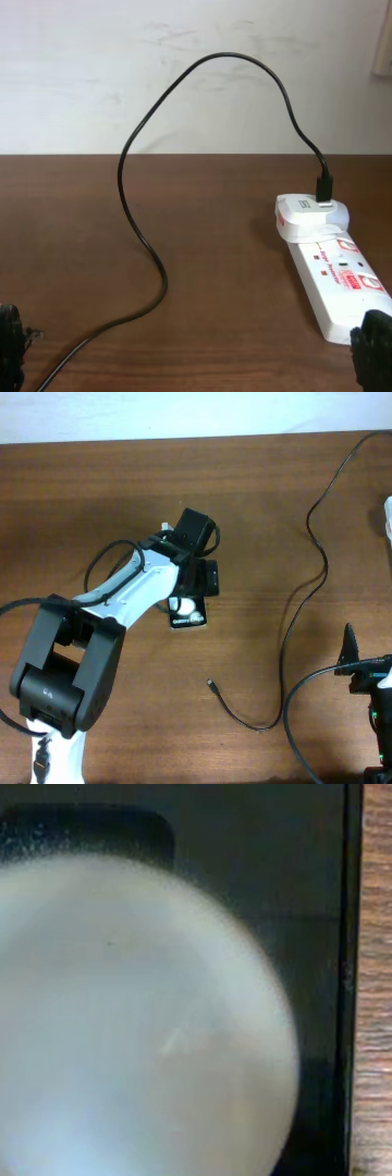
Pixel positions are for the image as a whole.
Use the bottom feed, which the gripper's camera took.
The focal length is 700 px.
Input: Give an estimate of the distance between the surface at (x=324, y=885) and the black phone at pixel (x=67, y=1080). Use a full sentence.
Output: The 3D distance between the surface at (x=324, y=885) and the black phone at pixel (x=67, y=1080) comes to 4.0 centimeters.
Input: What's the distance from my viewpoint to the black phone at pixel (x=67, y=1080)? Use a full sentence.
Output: The z-distance from the camera to the black phone at pixel (x=67, y=1080) is 8.6 centimeters.
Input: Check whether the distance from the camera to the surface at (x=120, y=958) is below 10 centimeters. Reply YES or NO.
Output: YES.
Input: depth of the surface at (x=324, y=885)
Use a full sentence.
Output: The surface at (x=324, y=885) lies at roughly 9.0 centimeters from the camera.
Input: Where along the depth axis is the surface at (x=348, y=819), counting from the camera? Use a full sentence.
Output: In this image, the depth of the surface at (x=348, y=819) is roughly 9.0 centimeters.
